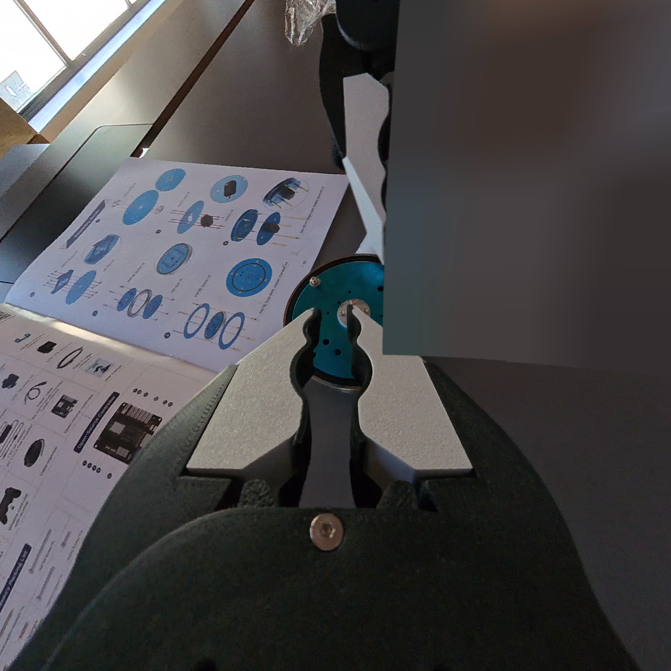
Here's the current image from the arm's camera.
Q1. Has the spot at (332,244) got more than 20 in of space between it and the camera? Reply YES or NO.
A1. NO

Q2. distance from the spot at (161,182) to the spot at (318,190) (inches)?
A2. Approximately 7.3 in

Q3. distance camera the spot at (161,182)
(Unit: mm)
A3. Approximately 311 mm

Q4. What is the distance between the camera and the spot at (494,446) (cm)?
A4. Approximately 6.9 cm

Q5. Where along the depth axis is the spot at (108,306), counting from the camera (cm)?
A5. Approximately 24.4 cm

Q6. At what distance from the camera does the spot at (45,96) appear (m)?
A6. Approximately 2.605 m

